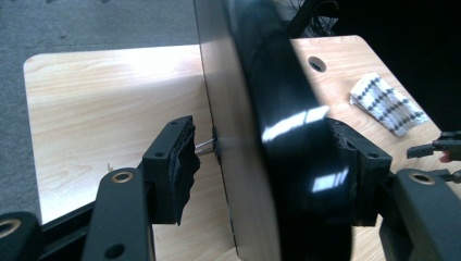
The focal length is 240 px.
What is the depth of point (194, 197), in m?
0.315
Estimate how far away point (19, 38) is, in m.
1.032
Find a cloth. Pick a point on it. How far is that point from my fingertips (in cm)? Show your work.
Where the fingertips would meet: pixel (251, 134), depth ≈ 11.2 cm
Cloth: pixel (387, 103), depth ≈ 49.9 cm
Ahead = object depth - fingertip depth = 49.9 - 11.2 = 38.7 cm
Right of the fingertips ≈ 32.4 cm
Down from the fingertips ≈ -5.9 cm
Total distance = sqrt(ahead^2 + right^2 + down^2) = sqrt(38.7^2 + 32.4^2 + (-5.9)^2) = 50.8 cm
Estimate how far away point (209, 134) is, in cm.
37.0
